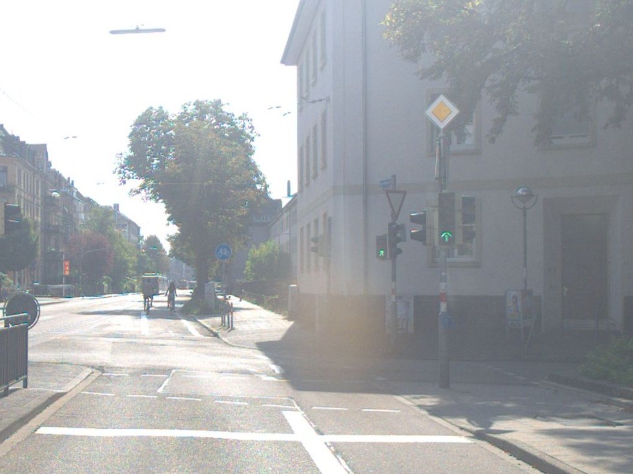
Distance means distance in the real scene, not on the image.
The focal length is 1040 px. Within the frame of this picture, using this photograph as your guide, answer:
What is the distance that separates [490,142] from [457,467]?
16329mm

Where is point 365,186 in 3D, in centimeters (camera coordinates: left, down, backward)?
(-141, -140, -3039)

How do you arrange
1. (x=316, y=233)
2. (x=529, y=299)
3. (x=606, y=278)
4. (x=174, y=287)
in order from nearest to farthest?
(x=529, y=299), (x=606, y=278), (x=316, y=233), (x=174, y=287)

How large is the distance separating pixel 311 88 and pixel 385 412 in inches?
952

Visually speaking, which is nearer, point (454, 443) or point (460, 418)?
point (454, 443)

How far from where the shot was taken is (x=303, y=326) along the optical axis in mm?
34327

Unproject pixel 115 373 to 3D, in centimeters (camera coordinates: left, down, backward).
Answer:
(354, 230, -1813)

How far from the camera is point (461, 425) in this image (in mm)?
12597

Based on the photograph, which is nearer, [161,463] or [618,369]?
[161,463]

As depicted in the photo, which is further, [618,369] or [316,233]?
[316,233]

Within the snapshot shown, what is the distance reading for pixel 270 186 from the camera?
7046 centimetres

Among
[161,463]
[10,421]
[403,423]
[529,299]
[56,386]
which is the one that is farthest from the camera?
[529,299]

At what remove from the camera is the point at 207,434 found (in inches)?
432

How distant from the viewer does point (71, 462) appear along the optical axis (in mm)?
9043

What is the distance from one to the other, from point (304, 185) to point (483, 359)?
1712 cm

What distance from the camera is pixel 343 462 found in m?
9.47

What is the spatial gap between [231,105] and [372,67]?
136 ft

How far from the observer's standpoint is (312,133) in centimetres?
3644

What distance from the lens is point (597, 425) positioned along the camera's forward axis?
1243 centimetres

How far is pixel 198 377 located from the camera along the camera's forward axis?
17.7 meters

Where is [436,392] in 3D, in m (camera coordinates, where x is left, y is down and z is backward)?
(-1.89, 2.36, -16.69)

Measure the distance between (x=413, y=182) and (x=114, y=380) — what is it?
15014 millimetres

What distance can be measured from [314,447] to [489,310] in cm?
1957
